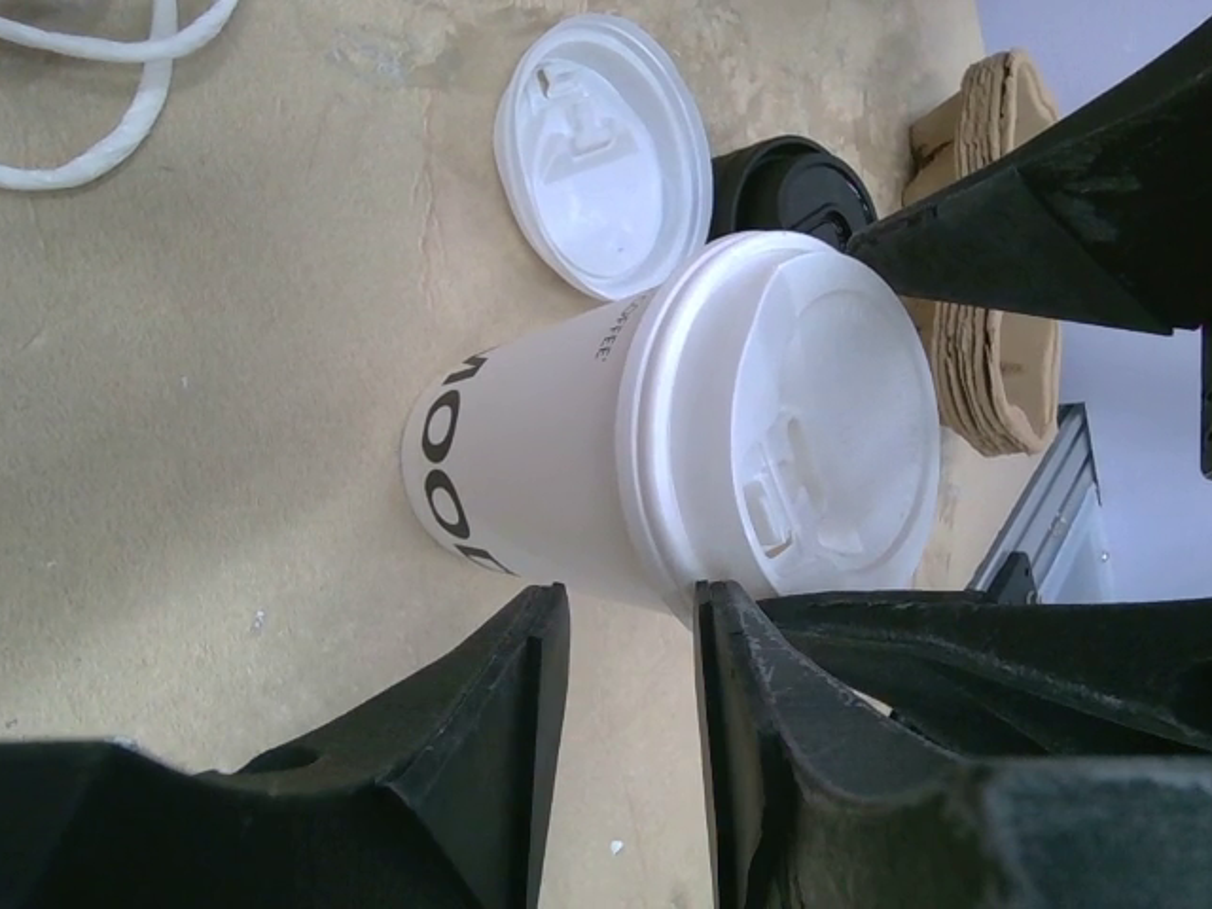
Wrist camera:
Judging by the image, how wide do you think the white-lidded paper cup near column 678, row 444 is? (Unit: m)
It measures about 0.058 meters.
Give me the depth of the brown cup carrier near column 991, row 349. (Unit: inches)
14.8 inches.
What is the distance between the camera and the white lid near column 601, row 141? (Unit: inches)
That's 10.9 inches.
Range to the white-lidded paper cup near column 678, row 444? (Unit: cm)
Close to 14.4 centimeters.
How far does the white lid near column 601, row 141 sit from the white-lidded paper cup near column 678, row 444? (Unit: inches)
It's about 6.8 inches.
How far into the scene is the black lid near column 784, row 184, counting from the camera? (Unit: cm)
Somewhere near 30.0 centimeters.
